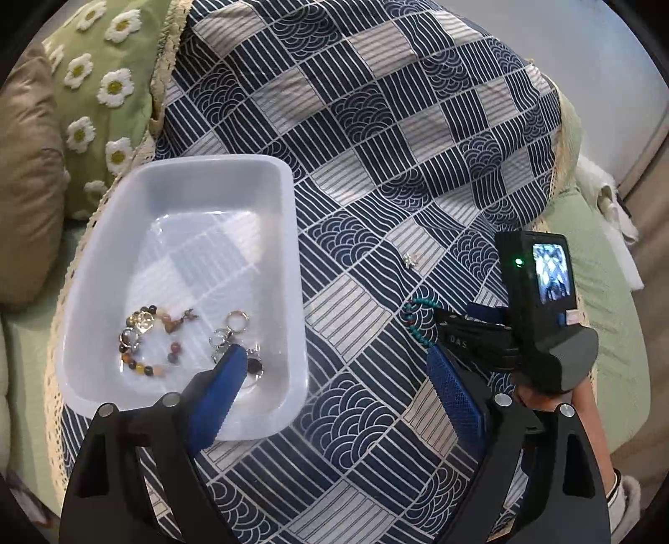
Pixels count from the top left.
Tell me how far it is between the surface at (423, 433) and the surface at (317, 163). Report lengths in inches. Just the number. 14.4
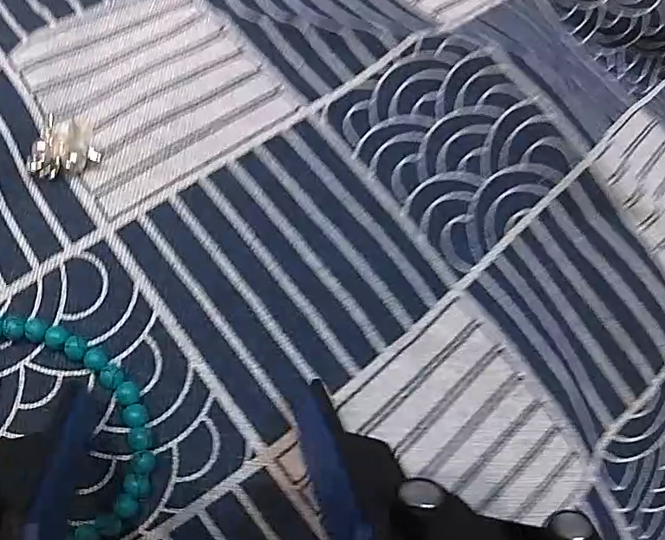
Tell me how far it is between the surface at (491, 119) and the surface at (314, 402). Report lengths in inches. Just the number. 4.9
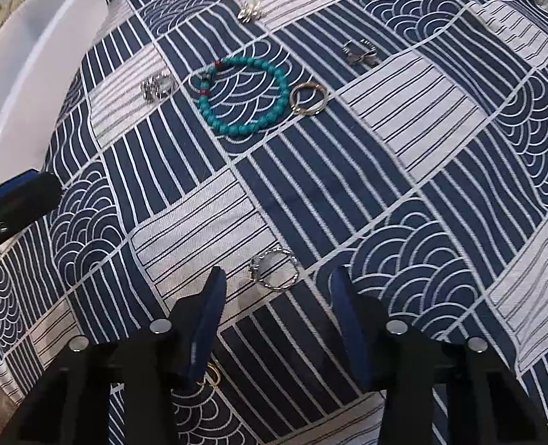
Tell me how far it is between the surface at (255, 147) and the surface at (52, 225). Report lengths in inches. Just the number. 6.6
